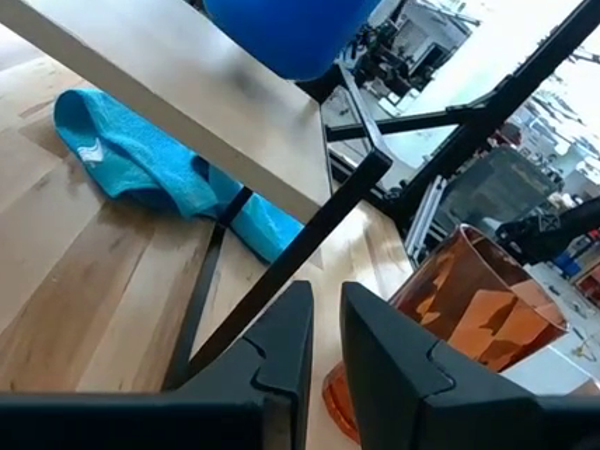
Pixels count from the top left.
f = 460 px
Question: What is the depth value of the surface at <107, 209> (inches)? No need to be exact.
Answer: roughly 13 inches

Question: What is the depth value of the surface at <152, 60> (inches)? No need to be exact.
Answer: roughly 8 inches

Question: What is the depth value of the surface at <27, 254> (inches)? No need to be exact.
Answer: roughly 10 inches

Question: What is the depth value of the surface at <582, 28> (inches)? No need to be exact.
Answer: roughly 26 inches

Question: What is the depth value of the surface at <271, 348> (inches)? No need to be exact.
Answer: roughly 3 inches

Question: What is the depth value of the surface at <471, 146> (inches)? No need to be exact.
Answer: roughly 30 inches

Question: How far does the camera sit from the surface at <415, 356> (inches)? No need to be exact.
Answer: roughly 3 inches

